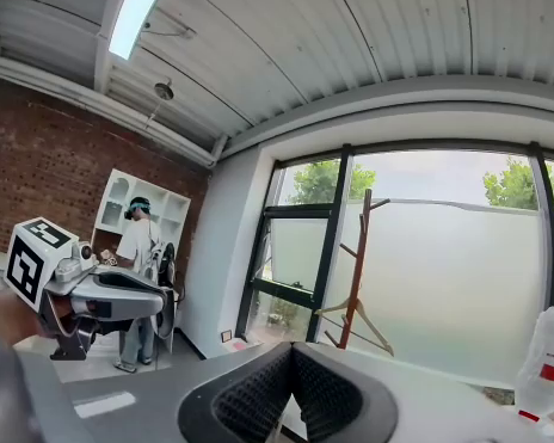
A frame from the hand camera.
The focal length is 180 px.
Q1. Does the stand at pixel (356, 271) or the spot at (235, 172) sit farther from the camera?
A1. The spot at (235, 172).

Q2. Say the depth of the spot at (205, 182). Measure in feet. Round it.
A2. Approx. 9 ft.

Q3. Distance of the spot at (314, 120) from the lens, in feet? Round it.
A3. Approx. 5 ft.

